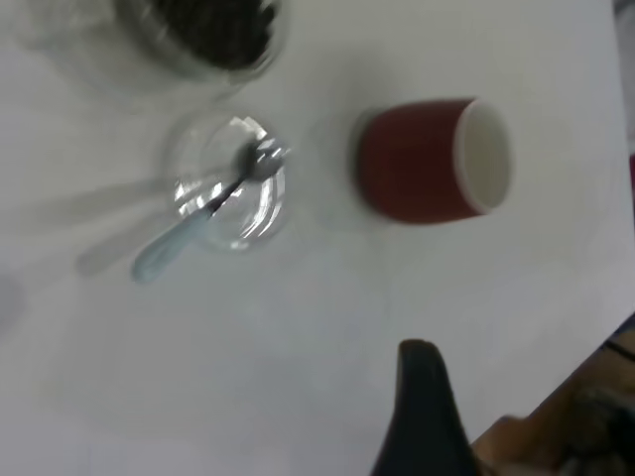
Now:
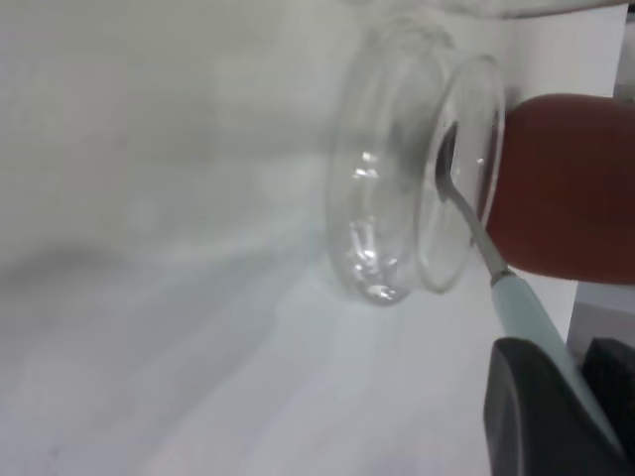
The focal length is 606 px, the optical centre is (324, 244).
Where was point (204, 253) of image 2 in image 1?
[100, 231]
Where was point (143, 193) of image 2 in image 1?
[58, 210]
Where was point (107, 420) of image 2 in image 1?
[66, 299]
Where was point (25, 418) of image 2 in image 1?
[27, 293]
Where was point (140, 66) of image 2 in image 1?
[44, 166]
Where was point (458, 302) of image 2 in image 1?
[365, 254]
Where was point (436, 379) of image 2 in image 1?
[356, 306]
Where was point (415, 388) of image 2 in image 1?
[328, 310]
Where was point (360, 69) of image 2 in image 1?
[184, 135]
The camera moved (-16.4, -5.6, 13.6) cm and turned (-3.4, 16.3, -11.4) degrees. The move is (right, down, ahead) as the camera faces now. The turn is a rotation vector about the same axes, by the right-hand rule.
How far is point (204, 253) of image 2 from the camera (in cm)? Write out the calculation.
Same point in image 1: (100, 231)
Lens distortion: small
Without the rotation = (100, 231) rotated by (3.4, -16.3, 11.4) degrees = (-114, 119)
Parallax in x = -114 - 204 = -318 px
Pixels from centre = -114 - 324 = -438 px
Depth = (focal length * move right - pixels from centre * move ahead) / parallax = (606 * (-16.4) - (-438) * 13.6) / (-318) = (-9938.4 - (-5956.8)) / (-318) = -3981.6 / (-318) = 12.5 cm
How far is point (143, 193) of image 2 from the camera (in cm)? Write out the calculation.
Same point in image 1: (58, 210)
Lens distortion: small
Without the rotation = (58, 210) rotated by (3.4, -16.3, 11.4) degrees = (-167, 82)
Parallax in x = -167 - 143 = -310 px
Pixels from centre = -167 - 324 = -491 px
Depth = (focal length * move right - pixels from centre * move ahead) / parallax = (606 * (-16.4) - (-491) * 13.6) / (-310) = (-9938.4 - (-6677.6)) / (-310) = -3260.8 / (-310) = 10.5 cm
